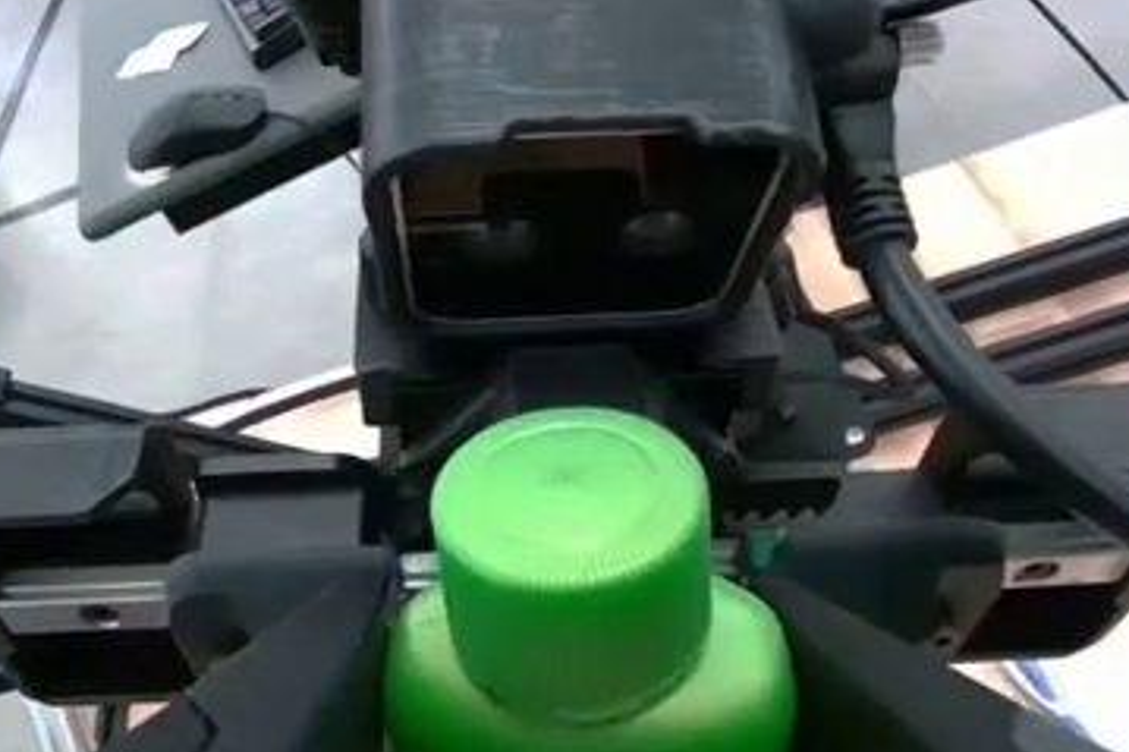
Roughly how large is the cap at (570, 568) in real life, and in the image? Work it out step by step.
True span ~ 2.5 cm
Edge pixels: (570, 410), (570, 715)
Span in the image = 715 - 410 = 305 px
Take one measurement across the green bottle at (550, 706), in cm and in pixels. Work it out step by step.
True span ~ 3.4 cm
Edge pixels: (388, 706), (794, 706)
Span in the image = 794 - 388 = 406 px
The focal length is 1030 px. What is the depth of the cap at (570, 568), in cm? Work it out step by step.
Depth = focal length * true span / span in the image = 1030 * 2.5 / 305 = 8.4 cm
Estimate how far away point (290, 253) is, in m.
2.267
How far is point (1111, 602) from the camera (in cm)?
15.8
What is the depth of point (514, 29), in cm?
10.8
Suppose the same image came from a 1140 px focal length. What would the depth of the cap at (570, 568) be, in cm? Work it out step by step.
Depth = focal length * true span / span in the image = 1140 * 2.5 / 305 = 9.3 cm
